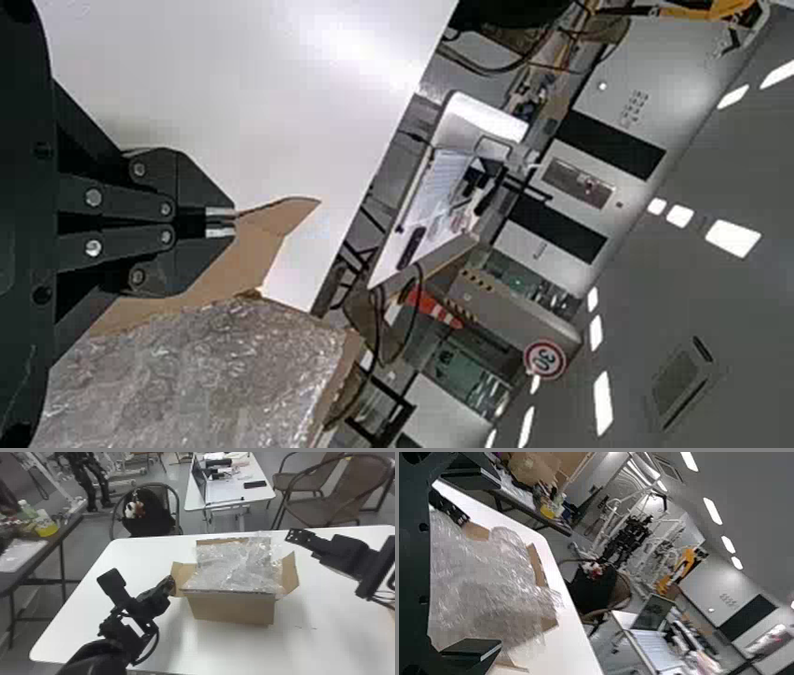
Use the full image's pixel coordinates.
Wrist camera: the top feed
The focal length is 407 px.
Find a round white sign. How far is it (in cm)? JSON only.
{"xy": [545, 359], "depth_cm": 464.3}
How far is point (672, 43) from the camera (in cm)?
868.5
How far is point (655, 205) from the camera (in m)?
8.561
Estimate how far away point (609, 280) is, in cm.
850.8
